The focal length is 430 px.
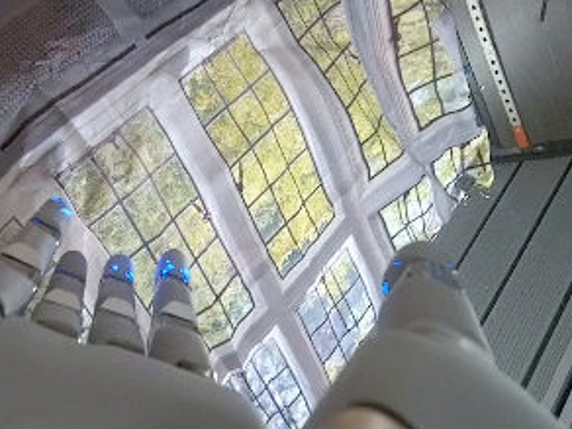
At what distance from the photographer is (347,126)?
2.801 ft

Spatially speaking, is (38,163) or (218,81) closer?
(38,163)

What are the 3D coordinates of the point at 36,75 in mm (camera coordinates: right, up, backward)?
(-297, 157, -474)

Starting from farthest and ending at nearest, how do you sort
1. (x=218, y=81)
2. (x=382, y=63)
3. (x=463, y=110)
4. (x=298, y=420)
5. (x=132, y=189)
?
(x=463, y=110), (x=382, y=63), (x=298, y=420), (x=218, y=81), (x=132, y=189)

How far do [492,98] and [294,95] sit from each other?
5.712 ft

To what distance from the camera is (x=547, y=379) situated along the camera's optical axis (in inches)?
59.57

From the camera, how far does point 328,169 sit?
0.823m

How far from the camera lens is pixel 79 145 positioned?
0.497m

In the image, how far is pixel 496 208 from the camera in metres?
2.171

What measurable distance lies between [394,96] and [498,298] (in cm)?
109.0

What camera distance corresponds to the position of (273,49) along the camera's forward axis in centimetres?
74.9

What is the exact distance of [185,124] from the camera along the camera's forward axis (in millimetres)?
607

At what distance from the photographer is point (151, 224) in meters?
0.563

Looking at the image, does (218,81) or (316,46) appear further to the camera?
(316,46)

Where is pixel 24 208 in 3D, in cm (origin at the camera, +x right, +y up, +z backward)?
(-30.3, 0.8, -45.1)

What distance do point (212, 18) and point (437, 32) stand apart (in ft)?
1.721

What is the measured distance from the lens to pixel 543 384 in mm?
1508

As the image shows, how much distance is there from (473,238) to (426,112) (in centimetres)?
118.8

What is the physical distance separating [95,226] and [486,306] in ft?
5.367

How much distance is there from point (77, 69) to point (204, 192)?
0.757 feet

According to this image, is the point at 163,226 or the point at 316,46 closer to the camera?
the point at 163,226

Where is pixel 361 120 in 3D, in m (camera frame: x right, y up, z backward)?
(0.126, 0.159, -0.891)

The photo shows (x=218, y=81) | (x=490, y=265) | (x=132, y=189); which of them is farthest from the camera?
(x=490, y=265)
